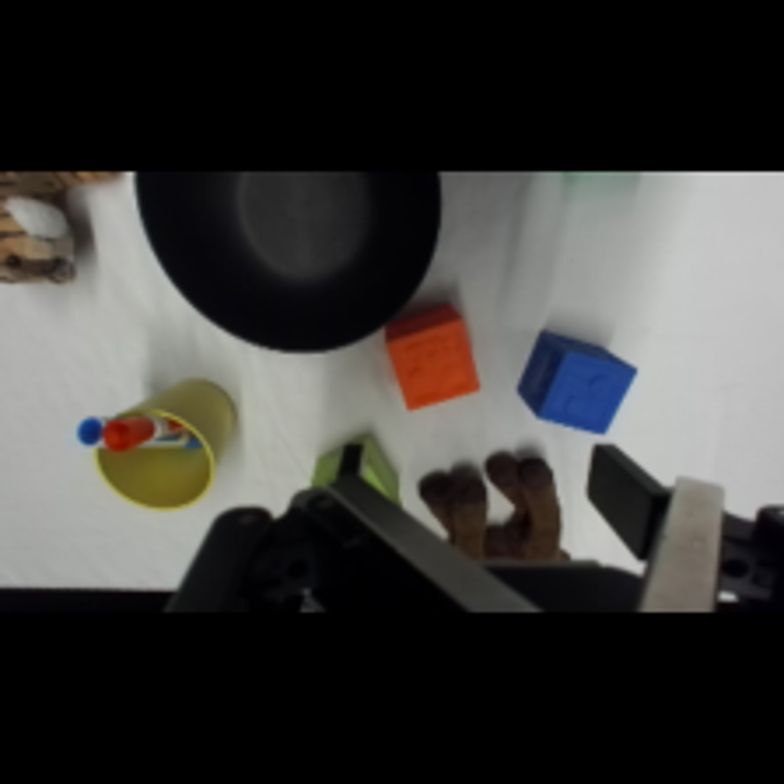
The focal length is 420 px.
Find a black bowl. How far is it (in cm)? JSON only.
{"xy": [278, 260], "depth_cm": 31.6}
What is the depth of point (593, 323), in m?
0.345
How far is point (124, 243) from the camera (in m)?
0.310
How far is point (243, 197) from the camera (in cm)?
29.9
